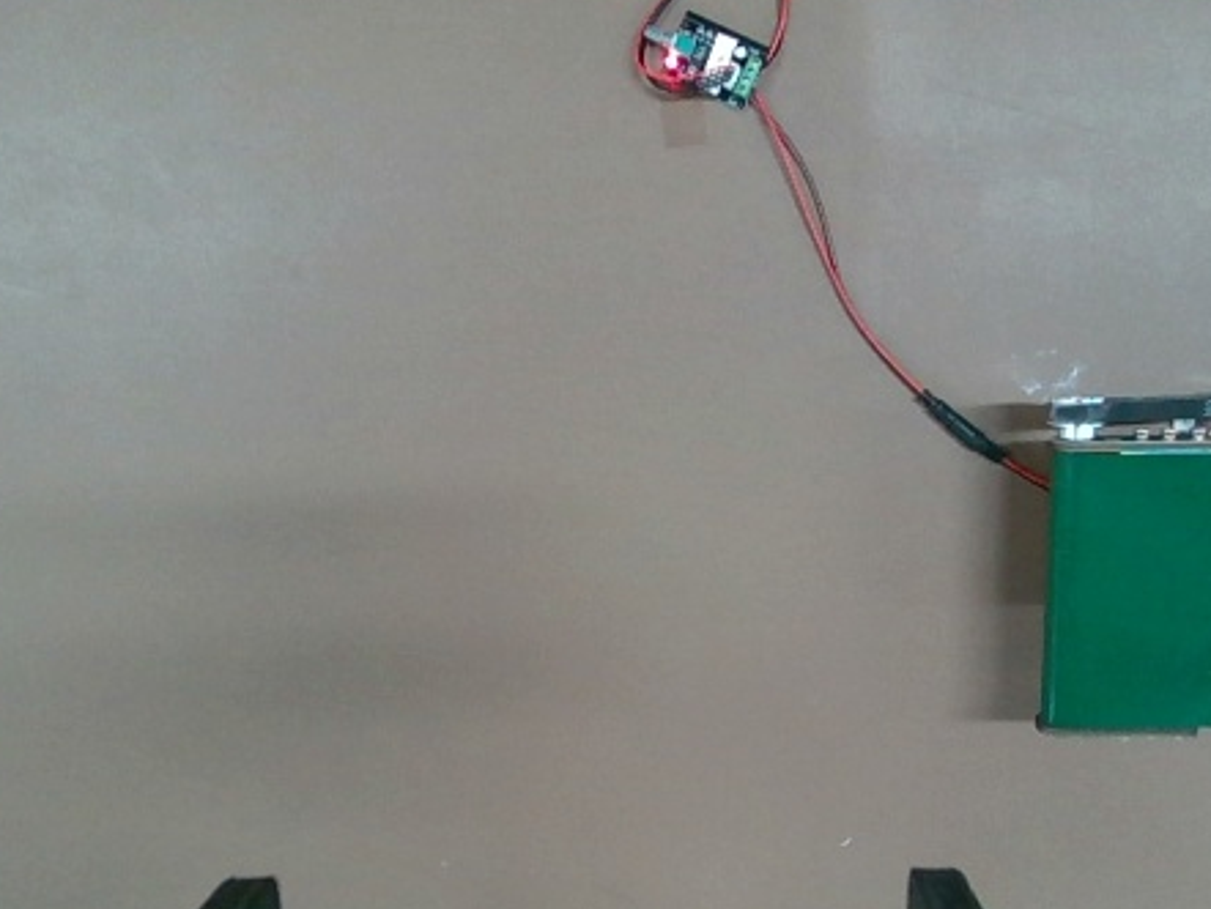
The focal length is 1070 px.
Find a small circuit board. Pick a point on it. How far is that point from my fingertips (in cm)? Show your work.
Where the fingertips would meet: at (602, 897), depth ≈ 16.4 cm
Small circuit board: at (710, 58), depth ≈ 56.4 cm
Forward = object depth - fingertip depth = 56.4 - 16.4 = 40.0 cm
Right of the fingertips ≈ 3.3 cm
Down from the fingertips ≈ -29.6 cm
Total distance = √(forward² + right² + down²) = √(40.0² + 3.3² + (-29.6)²) = 49.9 cm
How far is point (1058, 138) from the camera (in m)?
0.57
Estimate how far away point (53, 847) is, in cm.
67.4
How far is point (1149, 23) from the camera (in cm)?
56.1
